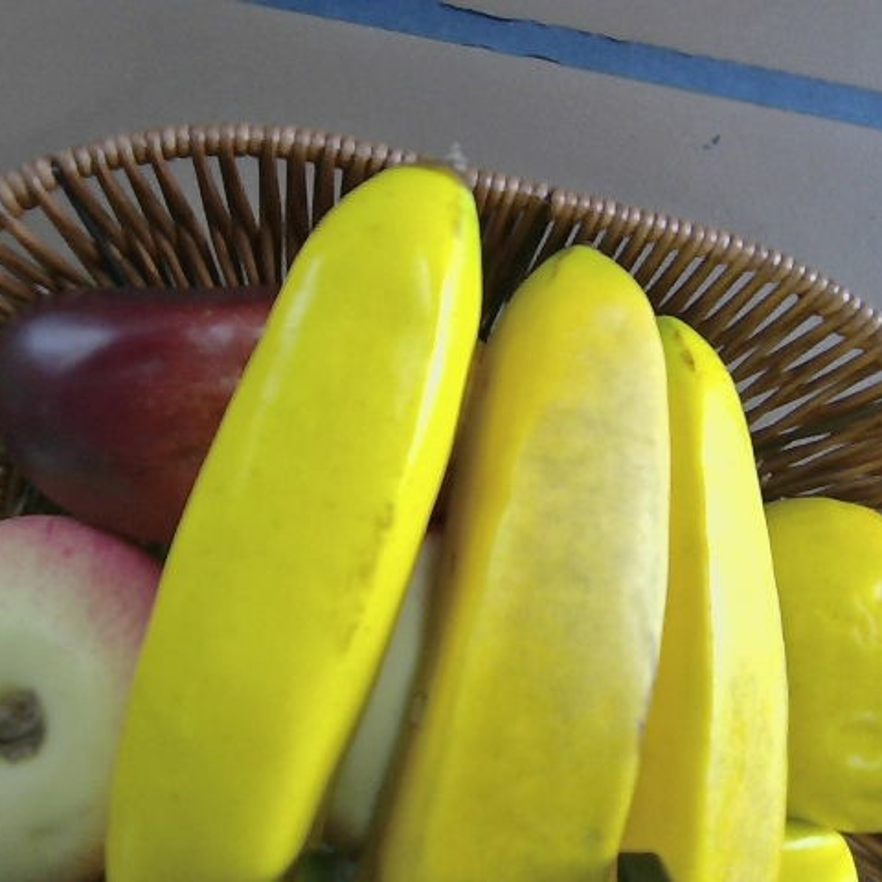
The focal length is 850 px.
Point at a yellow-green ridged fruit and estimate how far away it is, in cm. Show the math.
Location: (294, 550)
Edges: (191, 496), (411, 569)
Apparent span = √((411 - 191)² + (569 - 496)²) = 232 px
Actual span ≈ 3.8 cm
Distance = focal length × actual span / apparent span = 850 × 3.8 / 232 = 13.9 cm
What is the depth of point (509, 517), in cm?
13.9
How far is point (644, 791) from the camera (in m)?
0.139
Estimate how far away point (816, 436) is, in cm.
23.1
